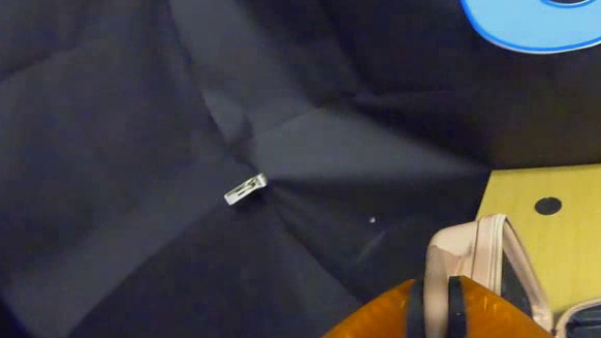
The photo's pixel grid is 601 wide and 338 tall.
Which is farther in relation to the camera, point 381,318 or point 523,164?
point 523,164

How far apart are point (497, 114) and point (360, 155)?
0.28 metres

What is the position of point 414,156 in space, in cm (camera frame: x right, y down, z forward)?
(23.1, -2.8, 65.3)

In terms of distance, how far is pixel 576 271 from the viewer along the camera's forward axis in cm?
35.6

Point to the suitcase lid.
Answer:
[473, 255]

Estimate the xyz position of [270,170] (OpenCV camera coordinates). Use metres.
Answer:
(-0.061, 0.003, 0.652)

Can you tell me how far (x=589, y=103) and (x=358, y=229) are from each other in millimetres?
543

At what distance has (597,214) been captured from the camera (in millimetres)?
400

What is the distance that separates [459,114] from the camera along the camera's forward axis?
530 millimetres

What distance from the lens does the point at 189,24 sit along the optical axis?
58.6 centimetres

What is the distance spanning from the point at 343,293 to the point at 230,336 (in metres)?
0.28

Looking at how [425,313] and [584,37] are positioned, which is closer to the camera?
[425,313]

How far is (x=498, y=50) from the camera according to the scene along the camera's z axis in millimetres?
387

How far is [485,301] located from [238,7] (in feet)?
2.04

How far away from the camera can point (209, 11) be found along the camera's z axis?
0.57 m

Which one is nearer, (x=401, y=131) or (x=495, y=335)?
(x=495, y=335)

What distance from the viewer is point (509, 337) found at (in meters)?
0.07

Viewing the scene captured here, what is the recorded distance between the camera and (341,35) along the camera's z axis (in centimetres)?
50.6
